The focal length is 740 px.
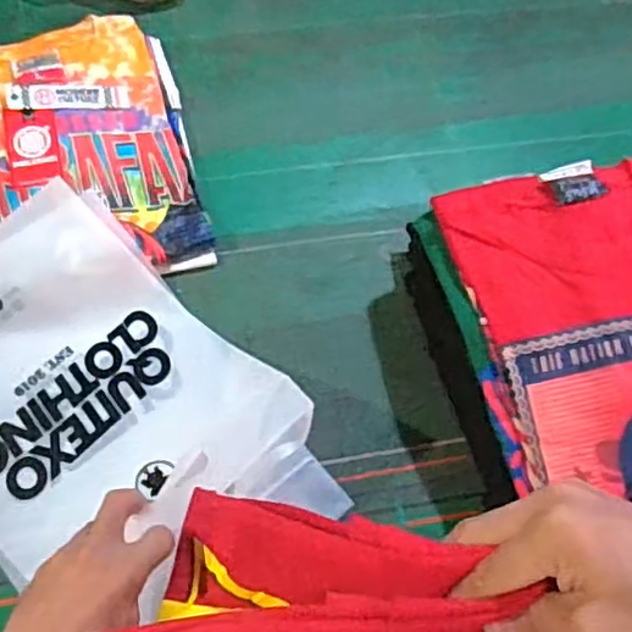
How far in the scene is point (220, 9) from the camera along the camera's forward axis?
33.00 inches

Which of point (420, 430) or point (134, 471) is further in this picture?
point (420, 430)

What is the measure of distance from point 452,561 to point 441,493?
0.25 meters

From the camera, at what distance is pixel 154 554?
46.1 centimetres

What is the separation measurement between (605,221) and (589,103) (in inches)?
10.81

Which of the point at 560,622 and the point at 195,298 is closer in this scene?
the point at 560,622

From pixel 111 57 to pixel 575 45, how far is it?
0.51m

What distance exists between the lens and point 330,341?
0.68 meters

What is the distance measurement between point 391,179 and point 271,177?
0.12 metres

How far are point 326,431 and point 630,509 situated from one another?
31.3 centimetres

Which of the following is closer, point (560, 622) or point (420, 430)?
point (560, 622)

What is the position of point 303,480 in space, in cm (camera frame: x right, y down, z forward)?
(-1.2, 13.7, 61.3)

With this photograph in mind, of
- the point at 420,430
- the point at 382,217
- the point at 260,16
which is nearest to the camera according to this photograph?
the point at 420,430

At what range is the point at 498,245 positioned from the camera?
2.009ft

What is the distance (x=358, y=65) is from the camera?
816 mm

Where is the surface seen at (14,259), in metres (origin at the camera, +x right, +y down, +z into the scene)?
(-0.261, -0.049, 0.619)

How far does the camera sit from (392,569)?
15.50 inches

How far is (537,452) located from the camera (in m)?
0.57

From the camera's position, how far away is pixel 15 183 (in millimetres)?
658

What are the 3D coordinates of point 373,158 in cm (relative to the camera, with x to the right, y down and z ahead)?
(5.5, -15.8, 77.0)

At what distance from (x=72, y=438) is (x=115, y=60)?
15.32 inches

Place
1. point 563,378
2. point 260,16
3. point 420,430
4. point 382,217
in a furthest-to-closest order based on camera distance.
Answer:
1. point 260,16
2. point 382,217
3. point 420,430
4. point 563,378

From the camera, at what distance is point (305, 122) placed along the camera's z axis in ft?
2.53
